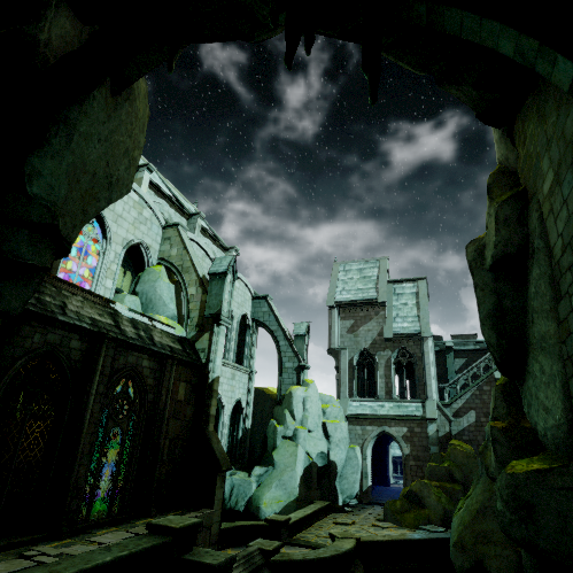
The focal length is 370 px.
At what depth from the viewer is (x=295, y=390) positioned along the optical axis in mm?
25545

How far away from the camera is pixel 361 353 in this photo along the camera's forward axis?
31.9m

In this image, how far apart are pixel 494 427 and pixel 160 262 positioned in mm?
17654

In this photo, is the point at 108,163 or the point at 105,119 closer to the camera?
the point at 105,119

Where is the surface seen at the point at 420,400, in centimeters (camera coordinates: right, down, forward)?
(1059, 901, 2842)

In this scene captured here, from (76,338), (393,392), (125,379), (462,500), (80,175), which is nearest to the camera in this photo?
(80,175)

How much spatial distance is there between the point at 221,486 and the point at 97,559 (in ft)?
30.5

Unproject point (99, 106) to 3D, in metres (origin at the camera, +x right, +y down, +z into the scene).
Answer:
(-4.14, -3.97, 8.36)

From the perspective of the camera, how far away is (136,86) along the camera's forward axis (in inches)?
391

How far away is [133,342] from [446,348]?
27.2 meters

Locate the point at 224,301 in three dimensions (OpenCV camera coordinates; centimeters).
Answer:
(-305, 78, 1825)

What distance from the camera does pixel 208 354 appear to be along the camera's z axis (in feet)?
56.6

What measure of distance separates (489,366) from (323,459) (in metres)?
16.4

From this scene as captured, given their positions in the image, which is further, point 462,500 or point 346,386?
point 346,386

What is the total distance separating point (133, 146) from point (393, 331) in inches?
1015

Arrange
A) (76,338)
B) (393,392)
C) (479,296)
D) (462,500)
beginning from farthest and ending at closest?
(393,392), (462,500), (479,296), (76,338)

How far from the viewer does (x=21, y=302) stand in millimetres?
8553

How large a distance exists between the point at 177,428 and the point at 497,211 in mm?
14379

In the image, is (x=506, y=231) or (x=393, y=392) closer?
(x=506, y=231)

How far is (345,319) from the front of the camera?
33.5 metres

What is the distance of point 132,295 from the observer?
731 inches

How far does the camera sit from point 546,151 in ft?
29.5

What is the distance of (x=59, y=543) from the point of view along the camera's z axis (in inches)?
381
